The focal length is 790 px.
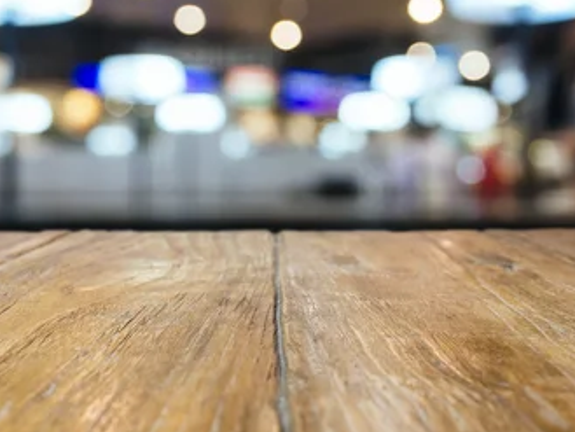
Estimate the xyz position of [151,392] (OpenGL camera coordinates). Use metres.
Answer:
(-0.07, -0.09, -0.41)

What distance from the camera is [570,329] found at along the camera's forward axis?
565 mm

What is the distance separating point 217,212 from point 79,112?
21.5ft

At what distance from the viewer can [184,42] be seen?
1010 cm

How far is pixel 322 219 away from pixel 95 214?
5.60 feet

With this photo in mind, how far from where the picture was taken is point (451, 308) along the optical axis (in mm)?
642

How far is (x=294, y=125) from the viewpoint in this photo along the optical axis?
11.3m

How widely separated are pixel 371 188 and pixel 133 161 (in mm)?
1712

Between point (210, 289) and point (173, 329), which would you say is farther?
point (210, 289)

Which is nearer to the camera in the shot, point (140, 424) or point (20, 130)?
point (140, 424)

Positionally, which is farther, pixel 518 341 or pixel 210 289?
pixel 210 289

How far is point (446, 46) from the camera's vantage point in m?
10.7

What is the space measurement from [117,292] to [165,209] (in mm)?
4886

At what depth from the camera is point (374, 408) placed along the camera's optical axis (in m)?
0.39

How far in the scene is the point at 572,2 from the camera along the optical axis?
118 inches

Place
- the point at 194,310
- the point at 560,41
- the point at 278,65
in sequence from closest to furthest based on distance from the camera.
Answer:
the point at 194,310 < the point at 560,41 < the point at 278,65

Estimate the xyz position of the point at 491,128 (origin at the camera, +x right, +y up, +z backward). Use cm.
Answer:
(252, 108, -979)

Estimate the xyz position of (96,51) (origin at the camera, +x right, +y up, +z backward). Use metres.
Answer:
(-2.35, 2.02, -9.60)

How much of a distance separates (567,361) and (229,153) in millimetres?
5187

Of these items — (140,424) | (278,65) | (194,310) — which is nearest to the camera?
(140,424)

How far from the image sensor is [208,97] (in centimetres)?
576

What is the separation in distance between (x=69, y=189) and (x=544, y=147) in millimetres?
4654

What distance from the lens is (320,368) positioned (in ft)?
1.49
